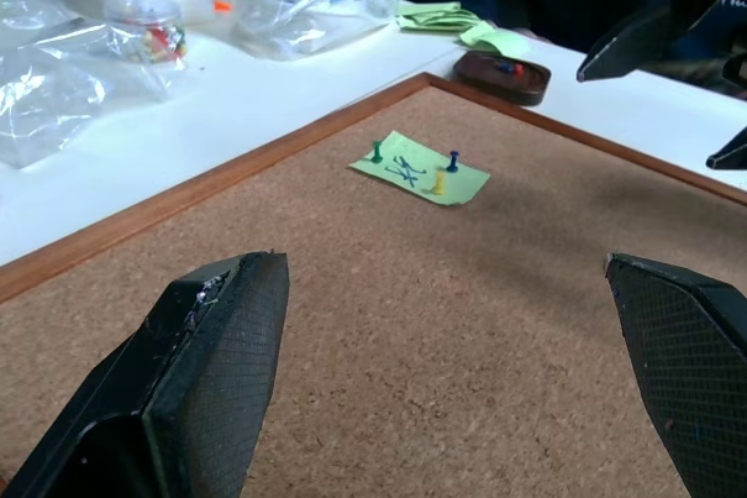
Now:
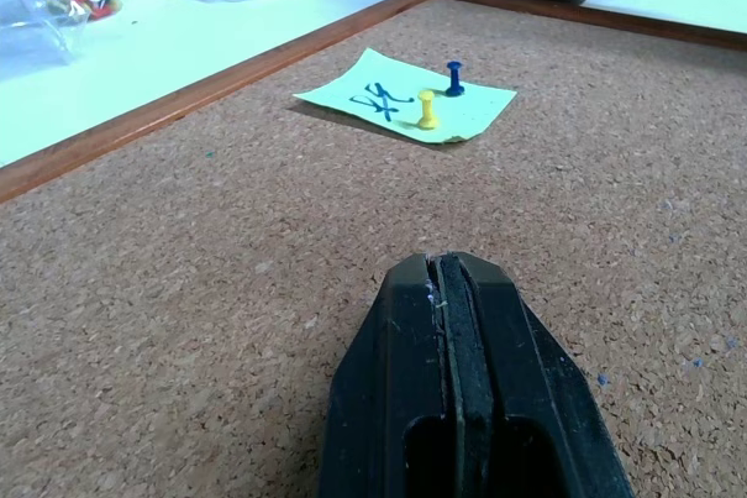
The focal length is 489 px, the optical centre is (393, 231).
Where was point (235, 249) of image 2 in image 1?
[336, 258]
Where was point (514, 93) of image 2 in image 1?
[488, 175]
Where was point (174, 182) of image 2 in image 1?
[284, 212]
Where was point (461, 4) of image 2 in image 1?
[449, 95]
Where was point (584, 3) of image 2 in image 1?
[535, 107]
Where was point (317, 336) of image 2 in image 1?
[394, 308]
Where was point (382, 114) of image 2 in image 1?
[408, 181]
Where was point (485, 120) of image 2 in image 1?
[472, 192]
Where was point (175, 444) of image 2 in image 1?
[334, 352]
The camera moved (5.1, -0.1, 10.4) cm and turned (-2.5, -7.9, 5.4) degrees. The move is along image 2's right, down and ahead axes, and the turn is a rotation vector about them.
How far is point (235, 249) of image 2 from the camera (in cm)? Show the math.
Match in image 1: (336, 258)
Lens distortion: small
Corrected for the turn = (336, 258) rotated by (2.5, 7.9, -5.4) degrees = (405, 239)
Disparity in x = 405 - 235 = 170 px
Pixels from centre = 405 - 393 = 12 px
Depth = (focal length * move right - pixels from centre * move ahead) / disparity = (489 * 5.1 - 12 * 10.4) / 170 = (2493.9 - 124.8) / 170 = 2369.1 / 170 = 13.9 cm
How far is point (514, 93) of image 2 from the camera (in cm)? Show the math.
Match in image 1: (488, 175)
Lens distortion: small
Corrected for the turn = (488, 175) rotated by (2.5, 7.9, -5.4) degrees = (554, 138)
Disparity in y = 138 - 93 = 45 px
Pixels from centre = 138 - 231 = -93 px
Depth = (focal length * move down - pixels from centre * move ahead) / disparity = (489 * (-0.1) - (-93) * 10.4) / 45 = (-48.9 - (-967.2)) / 45 = 918.3 / 45 = 20.4 cm
